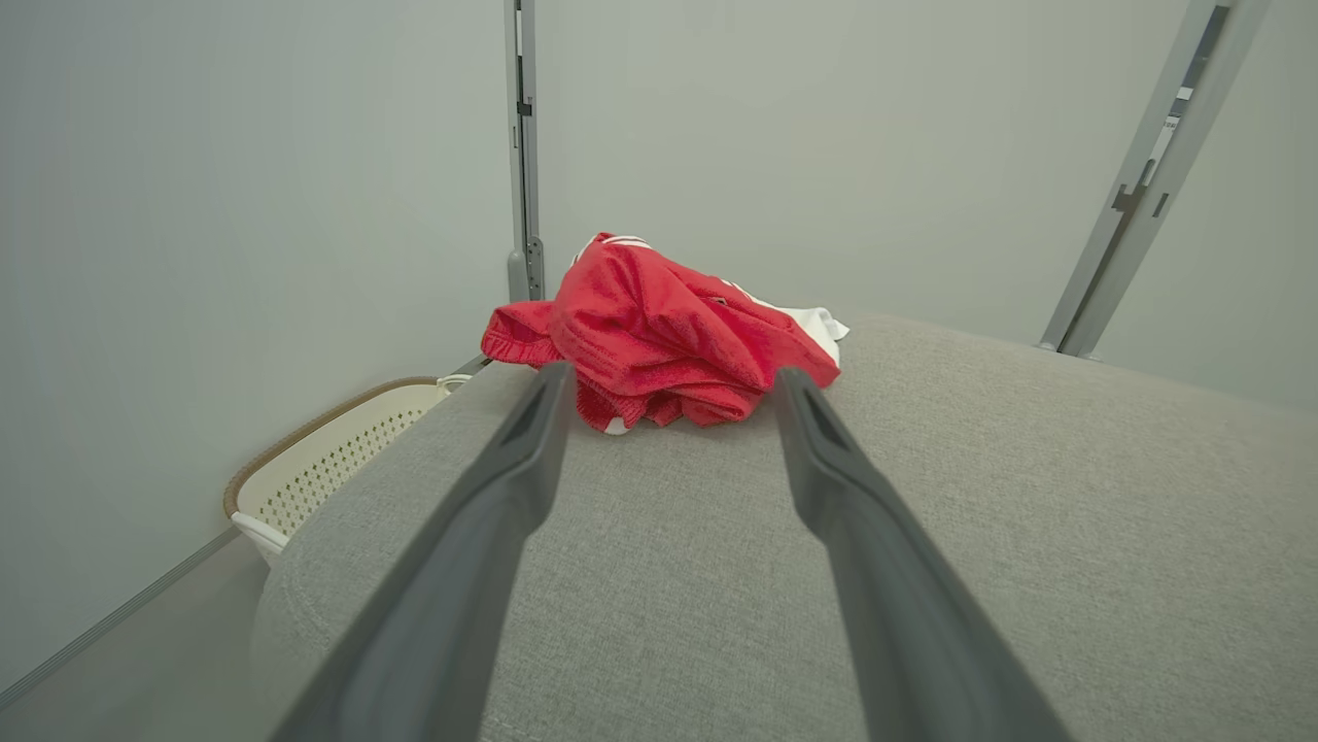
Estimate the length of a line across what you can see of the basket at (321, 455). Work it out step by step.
True size ≈ 25.1 cm
Endpoints: (242, 530), (403, 378)
Apparent size = √((403 − 242)² + (530 − 378)²) = 221 px
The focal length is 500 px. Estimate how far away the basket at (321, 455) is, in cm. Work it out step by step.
Depth = focal length × true size ÷ apparent size = 500 × 25.1 ÷ 221 = 56.8 cm
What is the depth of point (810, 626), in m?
0.23
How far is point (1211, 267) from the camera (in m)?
0.69
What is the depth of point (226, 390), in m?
0.51
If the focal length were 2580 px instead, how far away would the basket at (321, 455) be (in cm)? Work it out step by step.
Depth = focal length × true size ÷ apparent size = 2580 × 25.1 ÷ 221 = 293.0 cm
